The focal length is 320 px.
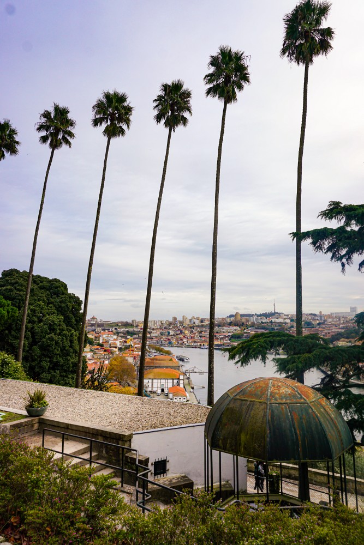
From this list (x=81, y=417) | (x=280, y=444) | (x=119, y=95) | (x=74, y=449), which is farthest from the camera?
(x=119, y=95)

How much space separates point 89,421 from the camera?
9.98 m

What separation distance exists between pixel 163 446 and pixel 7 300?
719 inches

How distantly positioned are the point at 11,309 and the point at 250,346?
604 inches

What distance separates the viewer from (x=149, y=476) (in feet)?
26.7

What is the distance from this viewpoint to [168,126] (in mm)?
18500

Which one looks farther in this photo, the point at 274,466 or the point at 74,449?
the point at 274,466

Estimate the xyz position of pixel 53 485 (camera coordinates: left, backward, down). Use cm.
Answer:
(160, -401, 266)

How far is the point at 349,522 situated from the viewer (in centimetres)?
323

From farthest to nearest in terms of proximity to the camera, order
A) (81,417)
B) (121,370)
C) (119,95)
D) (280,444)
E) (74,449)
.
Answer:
(121,370) > (119,95) > (81,417) > (74,449) > (280,444)

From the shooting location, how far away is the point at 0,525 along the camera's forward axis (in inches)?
155

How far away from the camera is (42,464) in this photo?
14.4 ft

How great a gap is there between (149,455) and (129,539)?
554 centimetres

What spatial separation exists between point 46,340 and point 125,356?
5468cm

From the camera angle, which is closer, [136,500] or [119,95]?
[136,500]

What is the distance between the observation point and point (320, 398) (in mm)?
4844

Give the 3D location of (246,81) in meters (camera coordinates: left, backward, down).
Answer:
(-3.41, -16.94, -10.05)

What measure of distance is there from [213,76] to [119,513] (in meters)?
18.7

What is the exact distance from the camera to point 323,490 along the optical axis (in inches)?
405

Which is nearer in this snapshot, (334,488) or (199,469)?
(334,488)

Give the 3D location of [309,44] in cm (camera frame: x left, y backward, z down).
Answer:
(-637, -1616, -1141)

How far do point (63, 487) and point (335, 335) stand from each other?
11836 millimetres

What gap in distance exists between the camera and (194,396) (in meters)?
71.3
